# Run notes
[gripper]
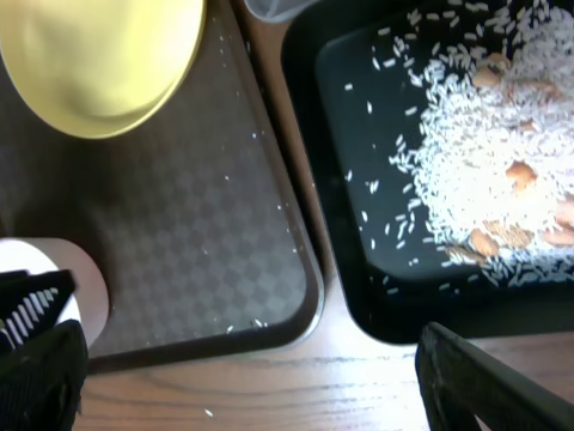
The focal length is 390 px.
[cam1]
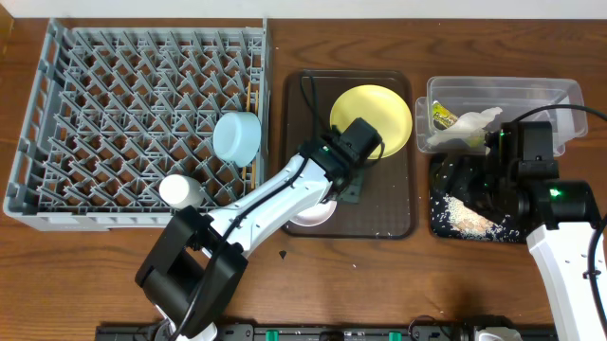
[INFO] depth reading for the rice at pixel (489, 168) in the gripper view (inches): 8.8
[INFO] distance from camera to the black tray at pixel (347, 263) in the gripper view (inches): 9.3
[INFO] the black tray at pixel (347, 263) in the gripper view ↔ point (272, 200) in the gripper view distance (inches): 2.6
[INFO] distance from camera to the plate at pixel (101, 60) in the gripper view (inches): 11.0
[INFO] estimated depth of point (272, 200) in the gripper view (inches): 10.4
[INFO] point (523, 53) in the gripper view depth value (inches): 8.4
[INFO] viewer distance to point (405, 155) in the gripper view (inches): 9.3
